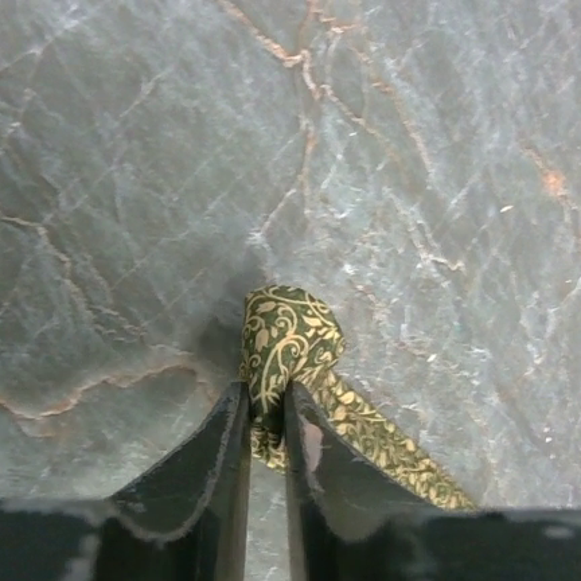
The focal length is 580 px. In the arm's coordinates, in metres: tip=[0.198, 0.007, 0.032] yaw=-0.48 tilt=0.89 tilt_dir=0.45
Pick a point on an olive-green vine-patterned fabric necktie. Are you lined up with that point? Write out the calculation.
Olive-green vine-patterned fabric necktie: pixel (293, 342)
Spot straight below the gripper: (209, 372)
Offset right in the image ≈ 0.008 m
Offset up in the image ≈ 0.013 m
Image right, in the arm's axes = (cos(yaw), sin(yaw)) = (cos(-0.48), sin(-0.48)) = (0.887, -0.462)
Image up, in the arm's axes = (-sin(yaw), cos(yaw)) = (0.462, 0.887)
Move = offset right × image right + offset up × image up = 0.008 × (0.887, -0.462) + 0.013 × (0.462, 0.887) = (0.013, 0.008) m
Target = tip + move = (0.198, 0.007) + (0.013, 0.008) = (0.211, 0.015) m
Length of the move = √(0.013² + 0.008²) = 0.015 m
Lined up (within 0.02 m)? 0.015 < 0.02, so yes
